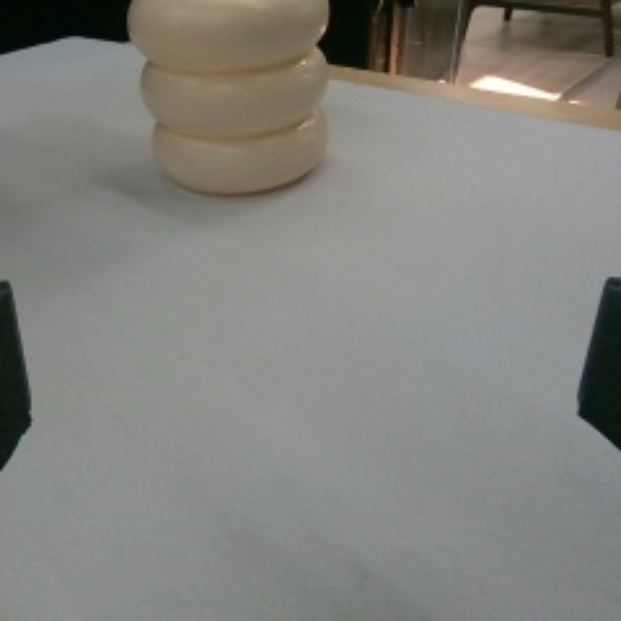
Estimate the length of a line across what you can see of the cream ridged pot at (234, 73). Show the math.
Actual span ~ 9.4 cm
Edge pixels: (143, 97), (322, 97)
Span in pixels = 322 - 143 = 179 px
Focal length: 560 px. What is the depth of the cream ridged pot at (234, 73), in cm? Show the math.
Distance = focal length * actual span / span in pixels = 560 * 9.4 / 179 = 29.4 cm
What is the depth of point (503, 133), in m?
0.36
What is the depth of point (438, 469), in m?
0.16
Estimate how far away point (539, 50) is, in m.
2.94
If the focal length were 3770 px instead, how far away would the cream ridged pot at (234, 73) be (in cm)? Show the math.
Distance = focal length * actual span / span in pixels = 3770 * 9.4 / 179 = 198.0 cm
